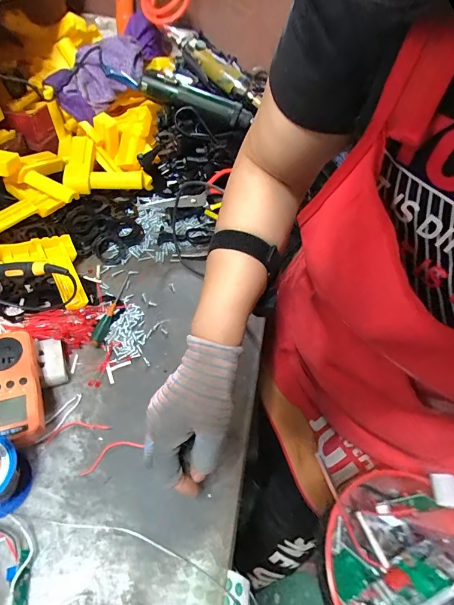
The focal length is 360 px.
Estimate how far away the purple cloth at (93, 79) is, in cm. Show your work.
Endpoints: (61, 107), (154, 25)
True size ~ 24.9 cm
Apparent size = sqrt((154 - 61)**2 + (107 - 25)**2) = 124 px
Distance from the camera = focal length * true size / apparent size = 360 * 24.9 / 124 = 72.3 cm
